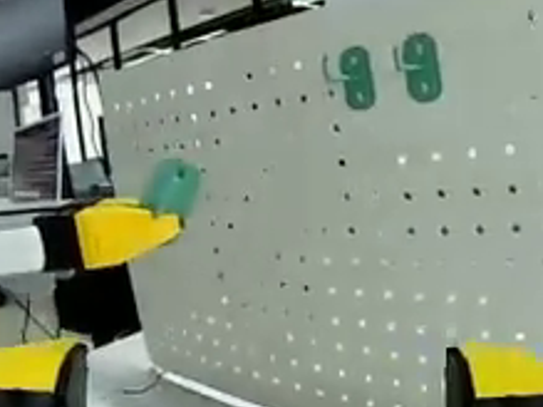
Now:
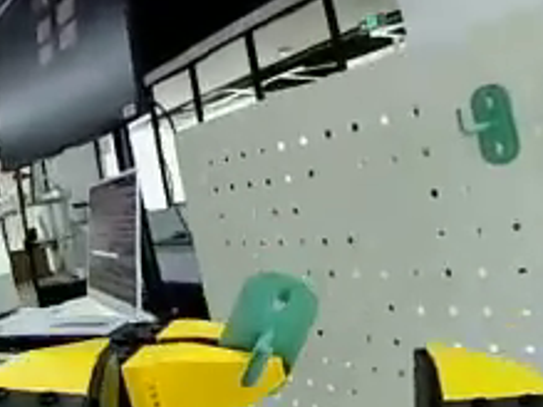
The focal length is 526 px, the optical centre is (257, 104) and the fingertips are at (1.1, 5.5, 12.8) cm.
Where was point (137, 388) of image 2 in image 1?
[85, 233]
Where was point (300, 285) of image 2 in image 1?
[192, 167]
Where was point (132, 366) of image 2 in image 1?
[82, 215]
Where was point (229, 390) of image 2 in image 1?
[143, 231]
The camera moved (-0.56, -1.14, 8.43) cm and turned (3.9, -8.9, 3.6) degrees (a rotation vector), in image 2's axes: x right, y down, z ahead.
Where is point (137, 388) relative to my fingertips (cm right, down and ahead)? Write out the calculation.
Match in image 1: (85, 233)
Lens distortion: too large to triangulate
Estimated depth ~ 13.7 cm
Right of the camera ~ -3.5 cm
Down from the camera ~ 8.4 cm
Offset = (right, down, depth) - fingertips = (-3.5, 8.4, 13.7) - (1.1, 5.5, 12.8) = (-4.6, 2.9, 0.9) cm
Would the fingertips close on that exact spot? no
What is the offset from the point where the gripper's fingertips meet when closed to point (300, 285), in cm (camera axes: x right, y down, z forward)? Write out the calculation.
Match in image 1: (192, 167)
Lens distortion: too large to triangulate
Estimated depth ~ 15.9 cm
Right of the camera ~ 1.4 cm
Down from the camera ~ 5.7 cm
Offset = (right, down, depth) - fingertips = (1.4, 5.7, 15.9) - (1.1, 5.5, 12.8) = (0.3, 0.2, 3.1) cm
Would the fingertips close on that exact spot? no
